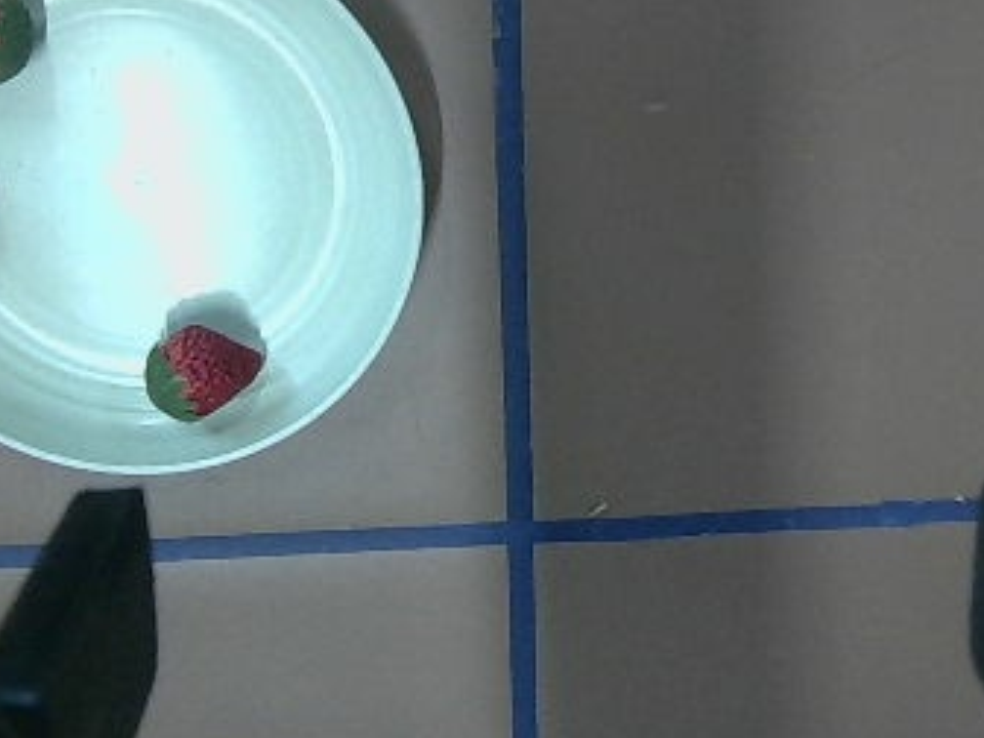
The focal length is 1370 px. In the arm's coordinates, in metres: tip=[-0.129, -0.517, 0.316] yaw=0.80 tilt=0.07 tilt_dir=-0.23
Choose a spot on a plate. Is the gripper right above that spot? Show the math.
Plate: at (206, 124)
Going straight down, the gripper lands at: (482, 50)
Gap right in the image ~ -0.094 m
Gap up in the image ~ -0.022 m
Image right, in the arm's axes = (cos(yaw), sin(yaw)) = (cos(0.80), sin(0.80)) = (0.697, 0.717)
Image up, in the arm's axes = (-sin(yaw), cos(yaw)) = (-0.717, 0.697)
Move = gap right * image right + gap up * image up = -0.094 * (0.697, 0.717) + (-0.022) * (-0.717, 0.697) = (-0.050, -0.083) m
Goal = tip + move = (-0.129, -0.517) + (-0.050, -0.083) = (-0.179, -0.600) m
Distance to move = sqrt((-0.050)**2 + (-0.083)**2) = 0.097 m
Lined up (within 0.02 m)? 0.097 >= 0.02, so no
